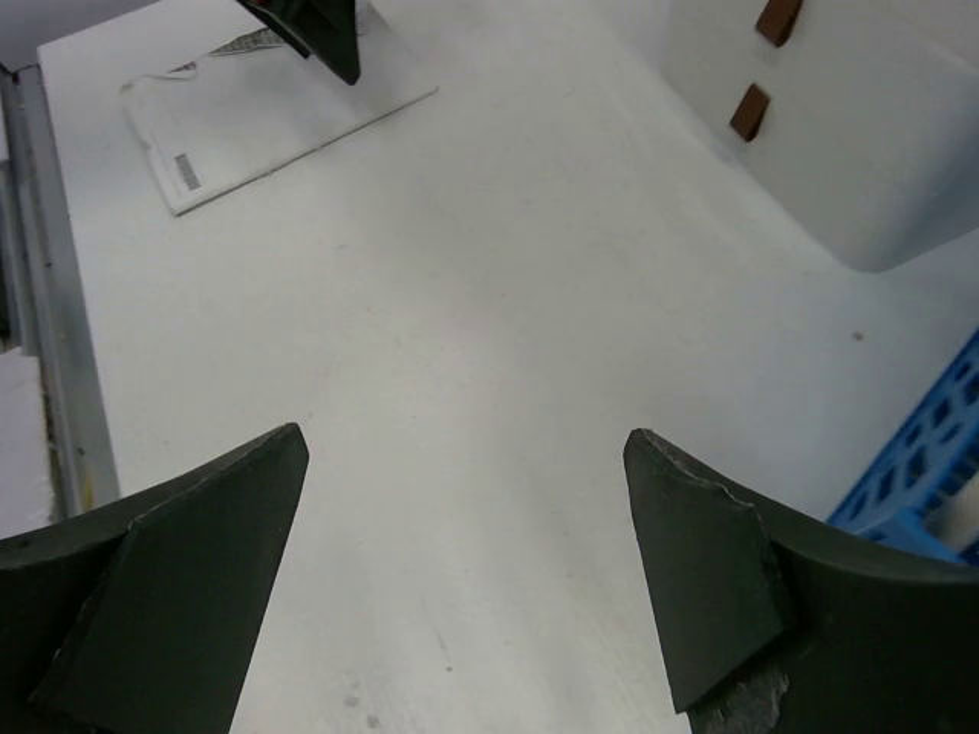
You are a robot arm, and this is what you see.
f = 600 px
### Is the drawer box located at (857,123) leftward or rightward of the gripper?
Right.

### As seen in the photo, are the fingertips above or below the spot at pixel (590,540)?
Above.

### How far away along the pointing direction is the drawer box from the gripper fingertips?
Roughly 26.2 cm.

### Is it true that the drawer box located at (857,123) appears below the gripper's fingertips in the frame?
No.

